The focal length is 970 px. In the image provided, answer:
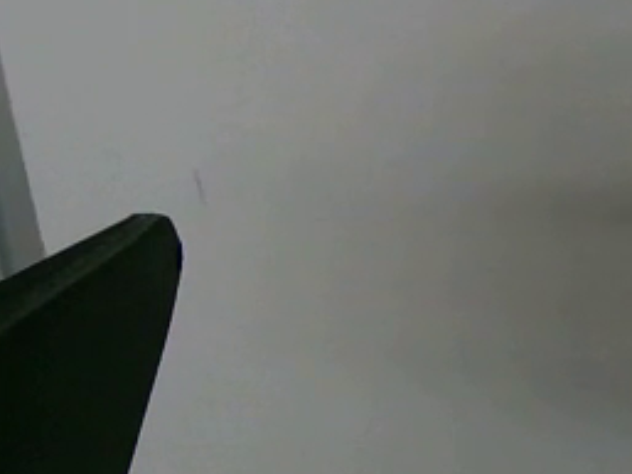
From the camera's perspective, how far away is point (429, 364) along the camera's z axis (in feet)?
1.143

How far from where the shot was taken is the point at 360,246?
343 mm

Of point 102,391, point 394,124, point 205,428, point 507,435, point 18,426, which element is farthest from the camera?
point 205,428

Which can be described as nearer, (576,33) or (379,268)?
(576,33)

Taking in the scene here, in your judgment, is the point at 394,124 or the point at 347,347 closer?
the point at 394,124

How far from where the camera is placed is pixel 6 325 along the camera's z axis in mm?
107

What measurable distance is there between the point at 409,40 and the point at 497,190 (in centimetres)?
5.6

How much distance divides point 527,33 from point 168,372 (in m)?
0.207

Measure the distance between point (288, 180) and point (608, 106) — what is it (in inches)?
4.64

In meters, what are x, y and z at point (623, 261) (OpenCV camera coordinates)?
(0.098, 0.008, 0.299)

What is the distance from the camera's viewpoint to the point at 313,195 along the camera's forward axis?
0.344m

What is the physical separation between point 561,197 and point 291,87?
9.9 centimetres

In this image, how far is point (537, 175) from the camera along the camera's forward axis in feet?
0.989

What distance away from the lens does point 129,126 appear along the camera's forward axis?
37.0cm

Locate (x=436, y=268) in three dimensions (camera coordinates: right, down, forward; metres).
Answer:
(0.042, 0.011, 0.332)

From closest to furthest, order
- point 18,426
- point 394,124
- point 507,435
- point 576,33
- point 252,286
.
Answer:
1. point 18,426
2. point 576,33
3. point 394,124
4. point 507,435
5. point 252,286

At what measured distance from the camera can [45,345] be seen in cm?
11.6

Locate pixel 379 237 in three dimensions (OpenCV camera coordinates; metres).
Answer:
(0.023, 0.000, 0.338)

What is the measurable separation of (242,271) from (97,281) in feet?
0.793

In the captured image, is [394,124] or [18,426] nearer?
[18,426]

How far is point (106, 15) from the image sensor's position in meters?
0.356

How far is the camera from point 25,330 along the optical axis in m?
0.111

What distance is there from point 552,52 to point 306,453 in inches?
7.46
